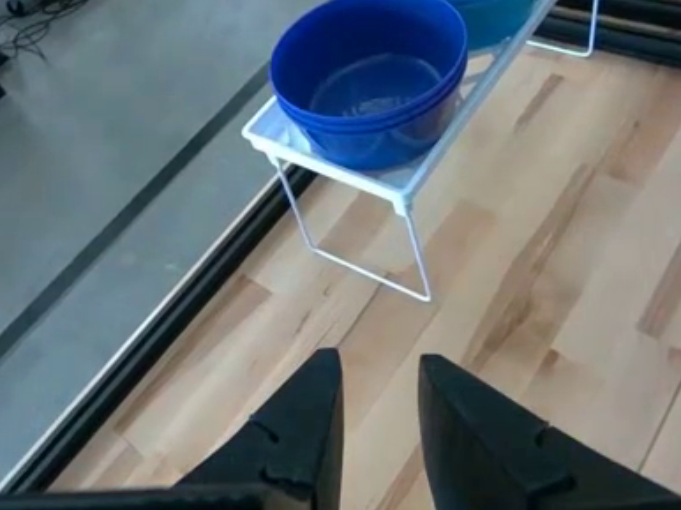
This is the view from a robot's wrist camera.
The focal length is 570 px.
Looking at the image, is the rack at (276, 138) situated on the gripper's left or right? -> Going by the photo, left.
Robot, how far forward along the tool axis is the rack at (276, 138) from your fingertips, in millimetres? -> Estimated 308 mm.
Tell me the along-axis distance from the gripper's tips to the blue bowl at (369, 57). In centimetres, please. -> Roughly 33.2 cm.
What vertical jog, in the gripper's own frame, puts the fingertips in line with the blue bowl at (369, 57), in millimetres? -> You'd move 64 mm up.
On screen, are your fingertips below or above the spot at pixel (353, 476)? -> In the photo, the fingertips are above the spot at pixel (353, 476).
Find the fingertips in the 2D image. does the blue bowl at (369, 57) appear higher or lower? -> In the 2D image, the blue bowl at (369, 57) appears higher than the fingertips.
